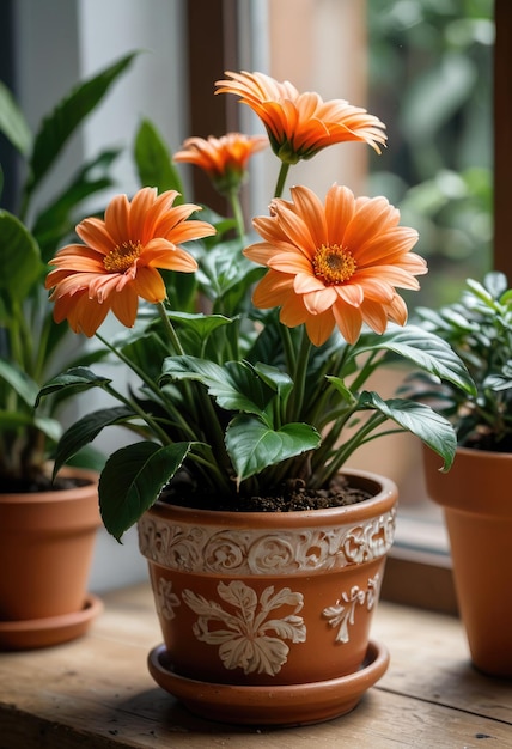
measured depth of the terracotta saucer seen at 270,696 (millimeters): 939
camera depth of the terracotta pot rim seen at 296,515 (millimeters): 928
depth of the spot at 320,324 (millimeters): 881
the potted plant seen at 251,408 depth (millimeters): 908
estimated depth of the terracotta flower pot seen at 270,606 (millimeters): 937
nearest to cam (the spot at 507,0|the spot at 315,279): spot at 315,279
the spot at 281,131 camera range (millimeters): 919
